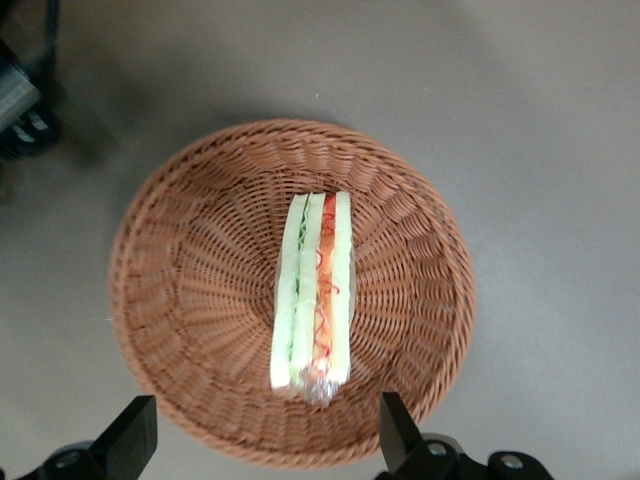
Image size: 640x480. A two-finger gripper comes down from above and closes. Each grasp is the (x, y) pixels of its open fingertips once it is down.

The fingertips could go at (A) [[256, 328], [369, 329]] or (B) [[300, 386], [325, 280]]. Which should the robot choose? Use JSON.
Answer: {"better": "A", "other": "slips"}

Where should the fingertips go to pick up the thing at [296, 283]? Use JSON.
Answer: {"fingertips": [[264, 321], [361, 321]]}

